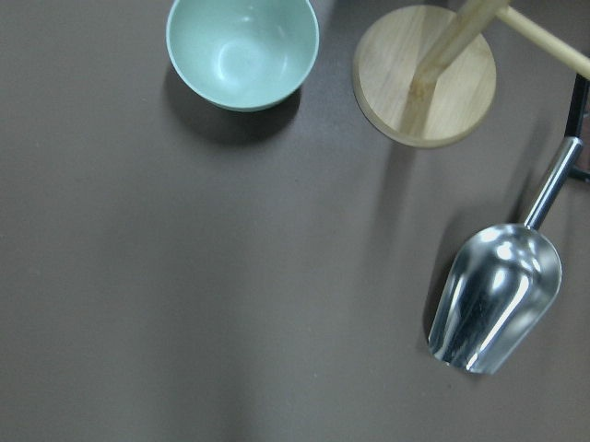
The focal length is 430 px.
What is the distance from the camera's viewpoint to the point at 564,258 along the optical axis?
0.435 meters

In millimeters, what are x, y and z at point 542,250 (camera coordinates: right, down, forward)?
(221, 28, 382)

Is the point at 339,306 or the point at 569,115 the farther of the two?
the point at 569,115

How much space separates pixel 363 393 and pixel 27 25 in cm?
48.8

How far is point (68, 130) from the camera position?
0.412 m

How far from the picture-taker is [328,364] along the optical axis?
1.336ft

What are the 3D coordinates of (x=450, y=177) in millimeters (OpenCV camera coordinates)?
(157, -43, 435)

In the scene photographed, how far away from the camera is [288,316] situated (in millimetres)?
409

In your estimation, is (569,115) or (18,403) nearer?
(18,403)

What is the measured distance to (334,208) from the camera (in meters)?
0.423

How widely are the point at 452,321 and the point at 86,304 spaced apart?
342 millimetres

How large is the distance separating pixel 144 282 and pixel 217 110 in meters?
0.181

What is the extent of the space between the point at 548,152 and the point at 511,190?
0.059 metres

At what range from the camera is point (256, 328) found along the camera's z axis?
40.6cm

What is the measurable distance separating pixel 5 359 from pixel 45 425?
70mm

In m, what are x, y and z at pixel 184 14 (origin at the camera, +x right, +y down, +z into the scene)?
(-0.100, -0.185, 0.383)

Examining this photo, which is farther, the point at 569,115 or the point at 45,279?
the point at 569,115

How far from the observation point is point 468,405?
0.412 meters

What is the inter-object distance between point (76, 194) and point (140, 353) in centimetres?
16.2

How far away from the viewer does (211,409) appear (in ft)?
1.297

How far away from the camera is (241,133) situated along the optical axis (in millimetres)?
424
